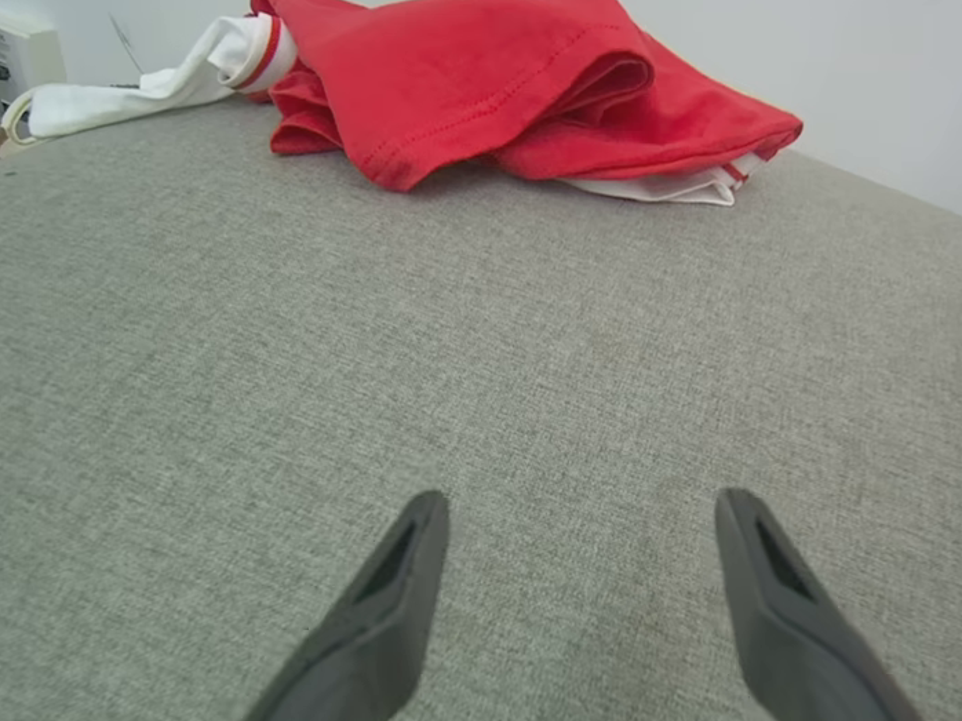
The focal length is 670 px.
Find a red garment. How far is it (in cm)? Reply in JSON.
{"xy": [521, 76], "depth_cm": 23.2}
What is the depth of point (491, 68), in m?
0.233
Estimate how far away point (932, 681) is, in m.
0.156
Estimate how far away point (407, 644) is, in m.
0.081
